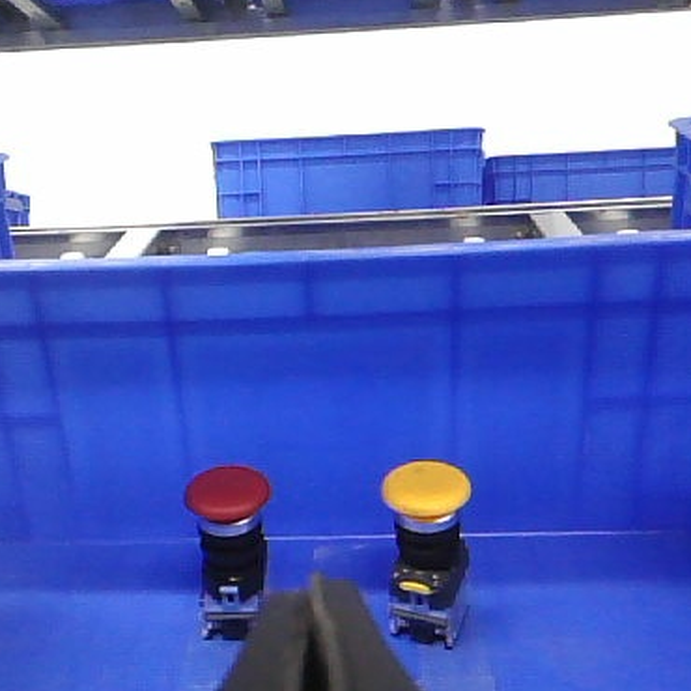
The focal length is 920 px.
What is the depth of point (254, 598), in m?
0.427
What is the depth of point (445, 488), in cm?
39.6
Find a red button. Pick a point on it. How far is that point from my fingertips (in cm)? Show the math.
Where the fingertips would meet: pixel (316, 656), depth ≈ 11.7 cm
Red button: pixel (226, 495), depth ≈ 40.7 cm
Ahead = object depth - fingertip depth = 40.7 - 11.7 = 29.0 cm
Right of the fingertips ≈ -3.2 cm
Down from the fingertips ≈ 0.9 cm
Straight-line distance = √(ahead² + right² + down²) = √(29.0² + (-3.2)² + 0.9²) = 29.2 cm
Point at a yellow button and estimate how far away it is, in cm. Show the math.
Position in the image: (426, 486)
Edges: (381, 491), (471, 491)
Size in the image = 471 - 381 = 90 px
True size ≈ 3.8 cm
Distance = focal length × true size / size in the image = 920 × 3.8 / 90 = 38.8 cm
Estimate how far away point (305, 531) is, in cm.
49.9
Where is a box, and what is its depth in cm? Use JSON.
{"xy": [318, 256], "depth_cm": 43.8}
